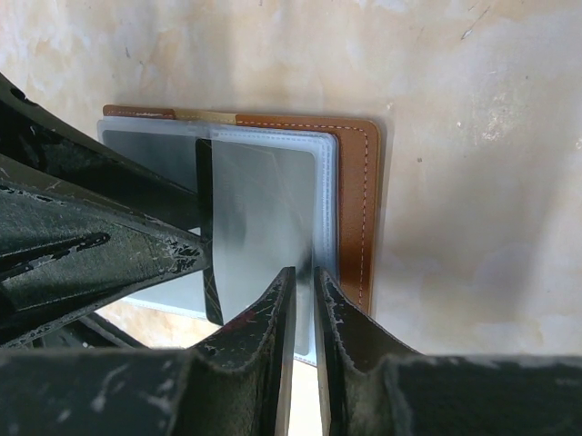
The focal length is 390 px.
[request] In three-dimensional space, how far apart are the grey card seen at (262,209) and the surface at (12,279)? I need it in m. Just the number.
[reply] 0.085
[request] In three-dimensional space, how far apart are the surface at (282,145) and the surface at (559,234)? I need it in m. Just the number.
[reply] 0.091
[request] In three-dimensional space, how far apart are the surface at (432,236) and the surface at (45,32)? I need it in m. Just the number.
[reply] 0.248
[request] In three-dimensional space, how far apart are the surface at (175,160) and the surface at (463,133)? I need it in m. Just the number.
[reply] 0.118
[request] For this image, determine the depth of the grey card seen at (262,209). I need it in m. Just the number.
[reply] 0.153
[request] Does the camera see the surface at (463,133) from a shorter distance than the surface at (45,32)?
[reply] yes
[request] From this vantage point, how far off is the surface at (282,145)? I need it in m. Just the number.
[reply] 0.141
